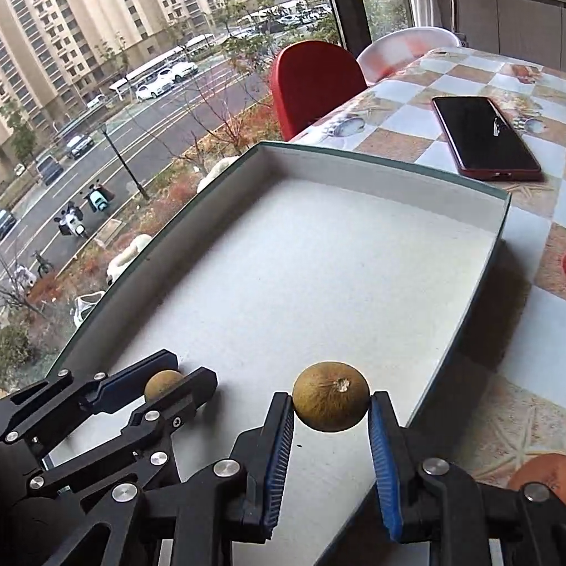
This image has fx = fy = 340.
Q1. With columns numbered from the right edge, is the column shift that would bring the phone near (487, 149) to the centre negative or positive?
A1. positive

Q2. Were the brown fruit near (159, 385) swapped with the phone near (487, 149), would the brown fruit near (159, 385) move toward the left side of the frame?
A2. no

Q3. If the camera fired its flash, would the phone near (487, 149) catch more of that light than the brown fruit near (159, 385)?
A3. no

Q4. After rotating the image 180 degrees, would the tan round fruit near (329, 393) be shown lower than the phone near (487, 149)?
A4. no

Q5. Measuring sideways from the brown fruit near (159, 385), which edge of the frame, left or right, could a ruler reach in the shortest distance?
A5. left

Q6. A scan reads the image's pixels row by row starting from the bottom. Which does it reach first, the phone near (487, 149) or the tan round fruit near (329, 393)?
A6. the tan round fruit

